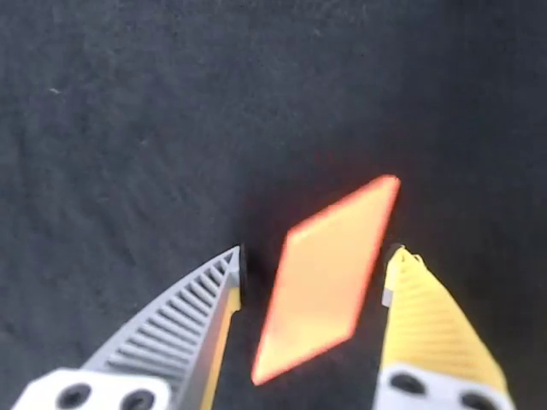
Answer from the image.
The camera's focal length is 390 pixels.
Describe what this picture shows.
An orange parallelogram-shaped piece lies on a dark surface between the two tapered fingers of a gripper, one looking grey and the other yellow.

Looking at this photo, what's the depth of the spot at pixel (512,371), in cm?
12.5

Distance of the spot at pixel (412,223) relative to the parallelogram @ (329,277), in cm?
3.1

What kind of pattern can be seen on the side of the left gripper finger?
parallel ridges or slats

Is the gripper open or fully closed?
open

